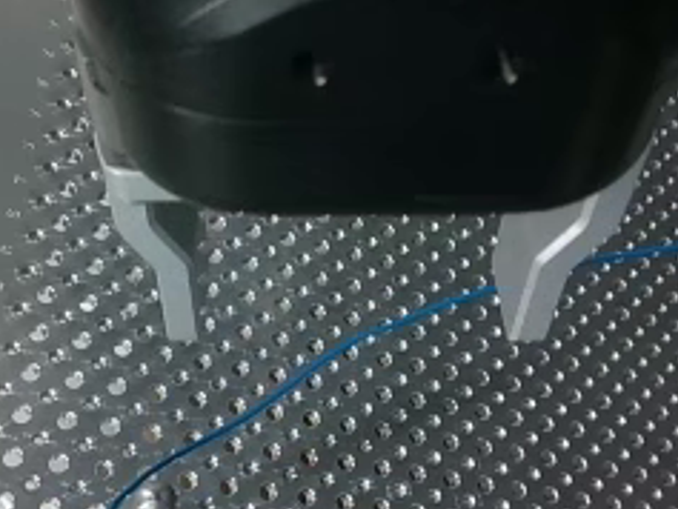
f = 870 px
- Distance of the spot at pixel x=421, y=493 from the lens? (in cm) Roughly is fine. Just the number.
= 45
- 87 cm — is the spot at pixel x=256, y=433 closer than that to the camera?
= yes
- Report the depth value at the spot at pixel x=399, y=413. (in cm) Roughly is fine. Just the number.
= 46
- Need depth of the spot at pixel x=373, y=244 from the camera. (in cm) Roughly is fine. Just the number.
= 50
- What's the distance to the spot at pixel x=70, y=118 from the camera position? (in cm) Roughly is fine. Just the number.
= 46
